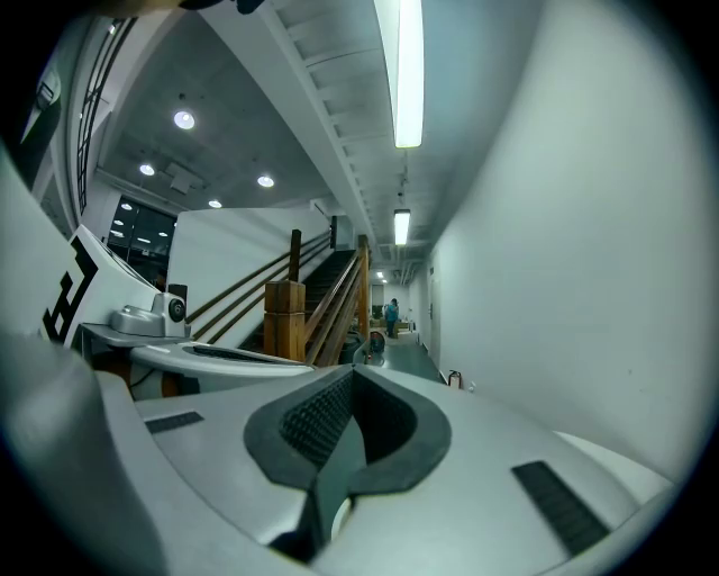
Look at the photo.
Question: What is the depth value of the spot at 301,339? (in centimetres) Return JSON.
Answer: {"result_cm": 90.6}

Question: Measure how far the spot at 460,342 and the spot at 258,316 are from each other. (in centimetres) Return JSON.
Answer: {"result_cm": 282.4}

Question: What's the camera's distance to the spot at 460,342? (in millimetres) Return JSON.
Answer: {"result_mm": 1700}

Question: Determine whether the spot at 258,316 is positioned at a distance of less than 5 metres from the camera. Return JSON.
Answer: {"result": true}

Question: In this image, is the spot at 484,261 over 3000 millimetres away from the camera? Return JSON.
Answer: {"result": false}

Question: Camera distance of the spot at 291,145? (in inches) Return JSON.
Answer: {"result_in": 131.0}

